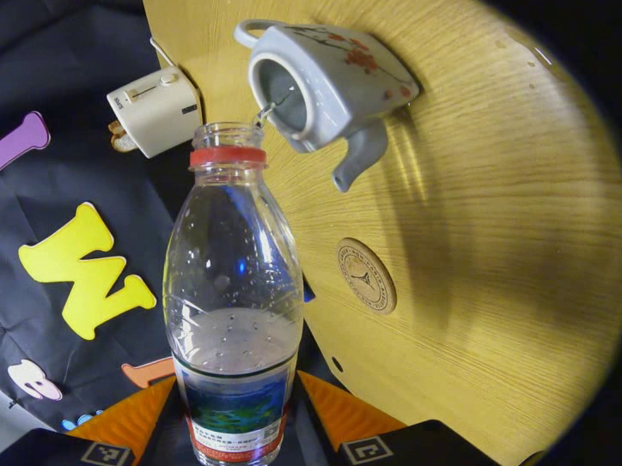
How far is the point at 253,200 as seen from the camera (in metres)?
0.097

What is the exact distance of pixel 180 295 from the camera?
8.5cm

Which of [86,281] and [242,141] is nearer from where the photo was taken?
[242,141]

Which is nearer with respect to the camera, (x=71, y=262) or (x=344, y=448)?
(x=344, y=448)

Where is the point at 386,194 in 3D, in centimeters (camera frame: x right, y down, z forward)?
(6.3, -3.6, 21.8)

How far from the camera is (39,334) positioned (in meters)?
0.456

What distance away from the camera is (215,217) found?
0.295 feet

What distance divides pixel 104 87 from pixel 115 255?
527mm

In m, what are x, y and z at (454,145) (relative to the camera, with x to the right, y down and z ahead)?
(0.086, -0.058, 0.137)

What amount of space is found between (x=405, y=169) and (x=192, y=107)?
379 mm

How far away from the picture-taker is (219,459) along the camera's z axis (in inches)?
3.41

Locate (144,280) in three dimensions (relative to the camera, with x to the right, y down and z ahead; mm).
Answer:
(-404, 127, 574)

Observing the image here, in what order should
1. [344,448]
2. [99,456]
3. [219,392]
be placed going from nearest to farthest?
1. [99,456]
2. [344,448]
3. [219,392]

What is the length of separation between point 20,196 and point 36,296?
0.339m

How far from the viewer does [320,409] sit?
92 mm

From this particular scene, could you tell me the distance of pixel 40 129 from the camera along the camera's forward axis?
1.346 feet

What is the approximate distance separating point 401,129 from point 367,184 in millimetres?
76

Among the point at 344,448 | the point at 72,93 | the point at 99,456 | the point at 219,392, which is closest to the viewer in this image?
the point at 99,456

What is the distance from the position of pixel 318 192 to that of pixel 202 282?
0.821 ft

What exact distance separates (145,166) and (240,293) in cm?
63.3

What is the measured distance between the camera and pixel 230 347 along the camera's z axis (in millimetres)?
83

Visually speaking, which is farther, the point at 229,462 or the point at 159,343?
the point at 159,343

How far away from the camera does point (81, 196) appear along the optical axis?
19.38 inches
